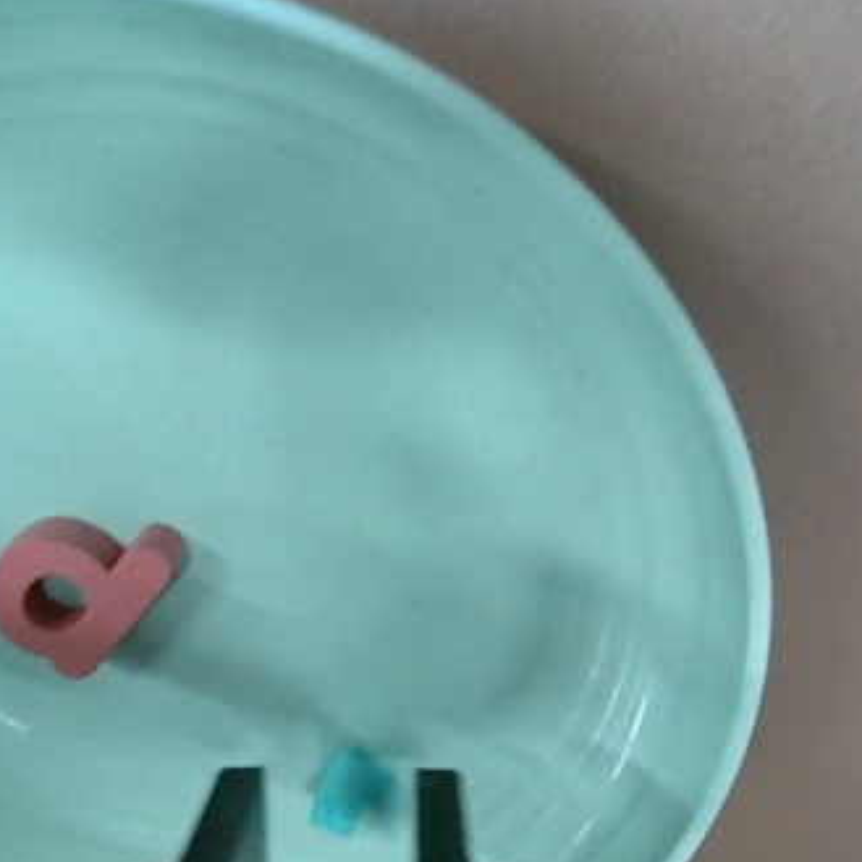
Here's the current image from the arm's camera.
[INFO] range to the green plate at (341, 279): 15.5 centimetres
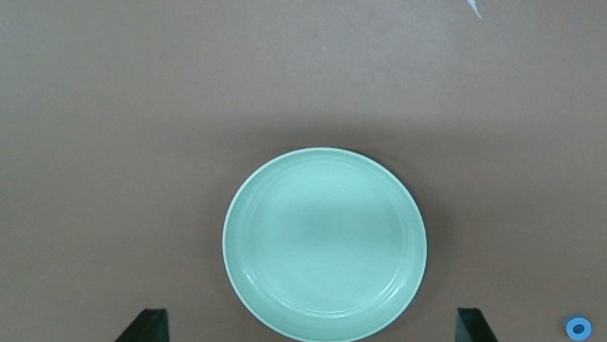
[INFO] range to the green plate at (326, 242): 49.0 centimetres
